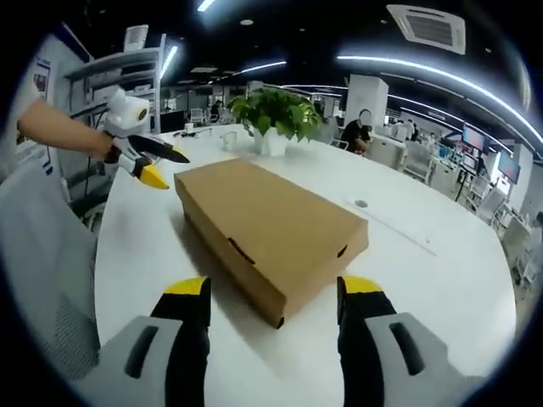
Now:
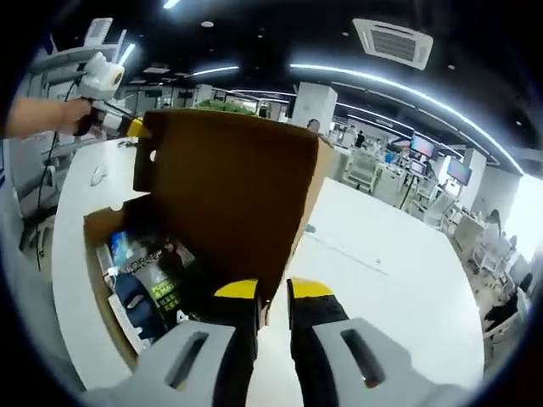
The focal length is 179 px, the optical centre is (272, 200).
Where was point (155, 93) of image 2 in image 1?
[206, 91]
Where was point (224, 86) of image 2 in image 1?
[274, 81]
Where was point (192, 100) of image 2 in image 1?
[244, 97]
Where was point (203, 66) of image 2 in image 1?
[250, 63]
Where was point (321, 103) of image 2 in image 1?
[372, 95]
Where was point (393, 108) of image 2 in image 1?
[443, 100]
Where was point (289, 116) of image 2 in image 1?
[343, 109]
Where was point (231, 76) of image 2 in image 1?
[279, 72]
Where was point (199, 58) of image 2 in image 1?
[244, 55]
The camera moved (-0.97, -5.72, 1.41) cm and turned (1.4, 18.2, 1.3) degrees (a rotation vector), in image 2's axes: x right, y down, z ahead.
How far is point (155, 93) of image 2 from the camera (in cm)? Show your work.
Same point in image 1: (206, 91)
Lens distortion: too large to triangulate
Depth by eye ≈ 457.1 cm
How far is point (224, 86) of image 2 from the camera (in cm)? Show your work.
Same point in image 1: (274, 81)
Lens distortion: too large to triangulate
Depth by eye ≈ 544.4 cm
